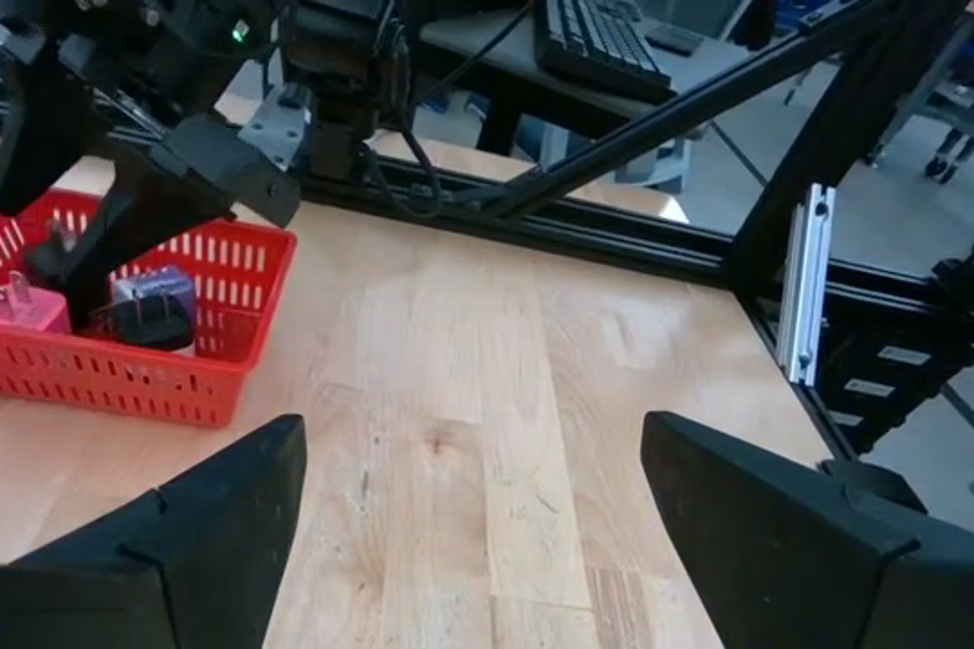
Suppose the right side of the image were blacked out. Would the black plug cube seen at (154, 309) be hidden?
No.

Measured horizontally, which side edge of the photo is a longer distance from the black plug cube seen at (154, 309): right or left?
Right.

